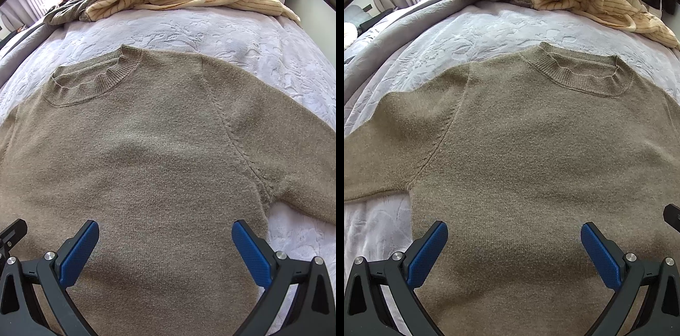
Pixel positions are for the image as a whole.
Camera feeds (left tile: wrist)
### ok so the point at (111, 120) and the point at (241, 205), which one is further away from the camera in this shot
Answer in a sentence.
Comparing how far the point at (111, 120) and the point at (241, 205) are from the camera, the farther is the point at (111, 120).

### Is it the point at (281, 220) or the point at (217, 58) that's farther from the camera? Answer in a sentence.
Given the point at (281, 220) and the point at (217, 58), the farther one from the lens is the point at (217, 58).

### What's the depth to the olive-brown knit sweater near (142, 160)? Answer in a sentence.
Relative to the camera, the olive-brown knit sweater near (142, 160) sits at a depth of 146 mm.

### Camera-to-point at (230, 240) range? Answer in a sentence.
The distance between the camera and the point at (230, 240) comes out to 130 mm.

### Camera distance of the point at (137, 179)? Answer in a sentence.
In this image, the depth of the point at (137, 179) is roughly 144 mm.

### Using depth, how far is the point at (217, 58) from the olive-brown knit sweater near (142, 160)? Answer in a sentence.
Measured in 3D, the distance from the point at (217, 58) to the olive-brown knit sweater near (142, 160) is 168 mm.

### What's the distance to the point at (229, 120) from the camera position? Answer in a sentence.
The distance from the camera to the point at (229, 120) is 147 mm.

